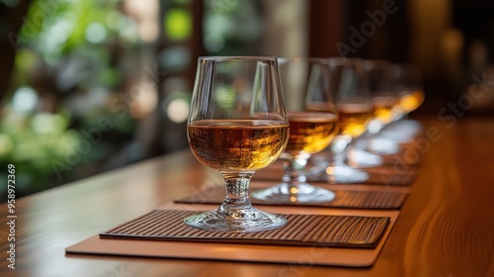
Query: From this vantage point, how far off is the brown woven placemat at (280,235)?
Result: 78.3 centimeters
Query: Find out if the glass rim at (238,57) is farther than 100 centimeters from the camera
Reply YES or NO.
Result: NO
Query: Ranking the point at (220,229) and the point at (318,96) by distance from the camera, which comes out farther?
Result: the point at (318,96)
Query: Estimate how far the brown woven placemat at (280,235) lies from the glass rim at (238,57) in the physical scene.
Result: 12.6 centimeters
Query: distance from camera to the glass base at (235,221)?
Result: 82.1 centimeters
Query: What's the depth of the point at (261,122) in this frame?
Result: 83.7 centimeters
Query: What distance separates the point at (241,230) from the camera?
Result: 79.7 centimeters
